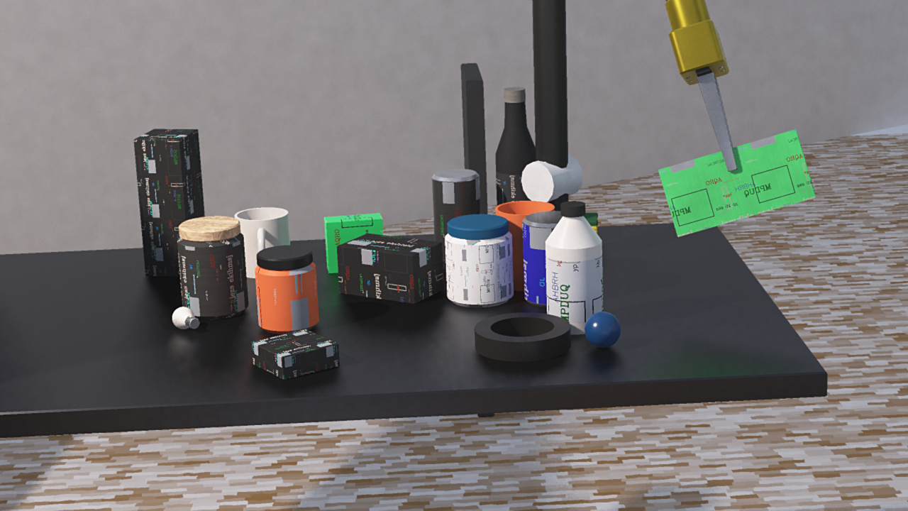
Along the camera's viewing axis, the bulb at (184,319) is 7 ft out.
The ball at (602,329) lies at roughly 7 ft from the camera.
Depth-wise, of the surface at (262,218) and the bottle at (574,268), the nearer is the bottle at (574,268).
